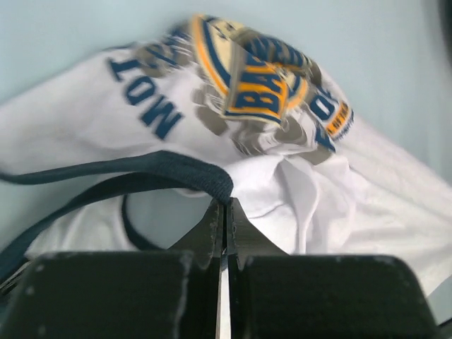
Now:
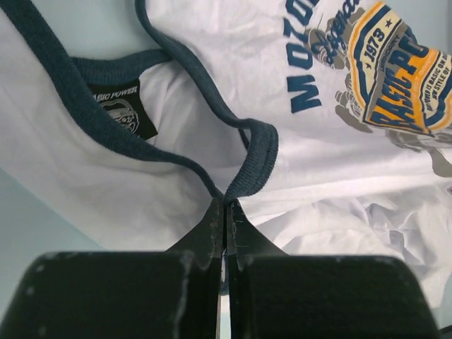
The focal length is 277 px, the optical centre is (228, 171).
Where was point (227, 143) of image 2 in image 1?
hidden
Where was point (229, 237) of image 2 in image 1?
on the gripper
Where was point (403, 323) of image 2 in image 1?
on the gripper
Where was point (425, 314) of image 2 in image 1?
on the gripper
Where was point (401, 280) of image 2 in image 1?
on the gripper
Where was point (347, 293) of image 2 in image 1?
on the gripper
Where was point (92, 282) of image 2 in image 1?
on the gripper
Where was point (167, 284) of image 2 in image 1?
on the gripper
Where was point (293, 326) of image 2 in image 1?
on the gripper
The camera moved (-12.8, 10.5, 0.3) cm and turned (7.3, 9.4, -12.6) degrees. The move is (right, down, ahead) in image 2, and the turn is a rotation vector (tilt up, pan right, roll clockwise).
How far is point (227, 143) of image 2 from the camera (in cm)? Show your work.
In image 1: hidden, so can't triangulate
Estimated depth: about 19.8 cm
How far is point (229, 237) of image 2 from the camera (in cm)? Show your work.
In image 1: it moves with the camera, so can't triangulate
Estimated depth: about 9.2 cm
